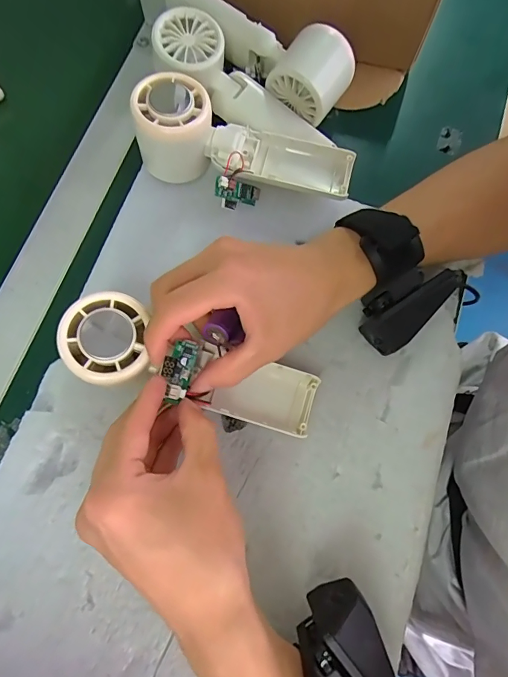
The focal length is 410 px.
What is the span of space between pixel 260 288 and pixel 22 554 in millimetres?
224

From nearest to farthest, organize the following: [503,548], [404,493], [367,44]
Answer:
[503,548] < [404,493] < [367,44]

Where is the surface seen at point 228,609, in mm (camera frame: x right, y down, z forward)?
(-12, 123, 187)

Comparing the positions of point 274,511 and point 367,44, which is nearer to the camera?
point 274,511

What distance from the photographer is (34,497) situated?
26.8cm

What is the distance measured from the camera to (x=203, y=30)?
12.50 inches

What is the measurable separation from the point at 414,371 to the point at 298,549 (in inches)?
5.74

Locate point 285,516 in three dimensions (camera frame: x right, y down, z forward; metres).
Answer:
(0.021, 0.118, 0.274)

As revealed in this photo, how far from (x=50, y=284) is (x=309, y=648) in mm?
296

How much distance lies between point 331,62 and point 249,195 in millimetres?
128

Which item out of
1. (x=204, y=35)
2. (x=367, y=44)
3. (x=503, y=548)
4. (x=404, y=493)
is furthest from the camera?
(x=367, y=44)

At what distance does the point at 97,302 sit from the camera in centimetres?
24.7

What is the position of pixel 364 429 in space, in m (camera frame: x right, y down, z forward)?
(0.077, 0.063, 0.287)

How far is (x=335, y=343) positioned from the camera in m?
0.302

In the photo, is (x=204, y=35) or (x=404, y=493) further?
(x=204, y=35)

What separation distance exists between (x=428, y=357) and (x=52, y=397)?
27.1cm

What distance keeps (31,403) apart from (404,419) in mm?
262

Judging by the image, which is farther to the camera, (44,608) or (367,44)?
(367,44)

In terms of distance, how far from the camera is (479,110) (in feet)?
1.262

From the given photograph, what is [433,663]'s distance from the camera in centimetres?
39.1

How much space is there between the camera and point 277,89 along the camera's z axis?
32.9 cm

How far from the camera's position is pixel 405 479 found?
0.918 ft

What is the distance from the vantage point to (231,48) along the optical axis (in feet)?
1.115
